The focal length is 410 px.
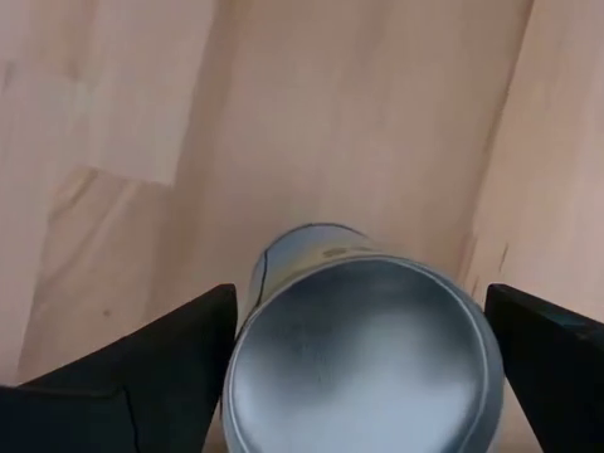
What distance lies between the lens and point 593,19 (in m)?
0.191

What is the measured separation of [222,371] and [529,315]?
0.070 meters

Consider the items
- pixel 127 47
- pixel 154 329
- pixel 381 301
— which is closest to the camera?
pixel 154 329

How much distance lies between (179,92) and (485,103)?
0.142 meters

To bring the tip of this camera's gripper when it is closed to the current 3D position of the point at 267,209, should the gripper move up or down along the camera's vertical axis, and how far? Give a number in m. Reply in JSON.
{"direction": "up", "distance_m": 0.027}

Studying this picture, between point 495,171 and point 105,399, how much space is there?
19.1cm

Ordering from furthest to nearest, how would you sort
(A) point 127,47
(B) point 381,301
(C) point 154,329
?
(A) point 127,47, (B) point 381,301, (C) point 154,329

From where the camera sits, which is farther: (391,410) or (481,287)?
(481,287)

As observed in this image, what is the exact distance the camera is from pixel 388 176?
0.191 m

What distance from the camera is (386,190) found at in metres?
0.191

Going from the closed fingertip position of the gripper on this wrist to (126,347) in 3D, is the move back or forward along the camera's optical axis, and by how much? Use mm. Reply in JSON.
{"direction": "back", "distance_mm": 38}

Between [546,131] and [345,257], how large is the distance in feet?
0.516

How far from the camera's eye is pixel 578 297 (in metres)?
0.202

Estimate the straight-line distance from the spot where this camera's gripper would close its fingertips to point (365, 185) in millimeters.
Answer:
92

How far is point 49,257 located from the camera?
0.603 feet

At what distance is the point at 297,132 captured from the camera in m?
0.187

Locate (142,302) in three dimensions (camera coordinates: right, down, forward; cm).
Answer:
(-7.1, 3.4, 18.8)

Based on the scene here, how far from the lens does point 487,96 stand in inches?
7.51

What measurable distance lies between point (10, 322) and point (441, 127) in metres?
0.213

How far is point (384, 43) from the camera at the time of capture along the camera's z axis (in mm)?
186

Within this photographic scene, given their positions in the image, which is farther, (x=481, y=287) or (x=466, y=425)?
(x=481, y=287)

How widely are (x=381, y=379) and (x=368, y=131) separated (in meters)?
0.122

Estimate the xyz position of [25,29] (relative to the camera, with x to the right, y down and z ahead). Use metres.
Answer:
(-0.114, -0.082, 0.176)

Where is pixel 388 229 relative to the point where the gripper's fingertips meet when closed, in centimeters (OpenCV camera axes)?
(2.4, -1.8, 8.5)

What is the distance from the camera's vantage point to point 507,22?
189mm

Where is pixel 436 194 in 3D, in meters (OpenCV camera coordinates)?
(0.065, -0.015, 0.193)
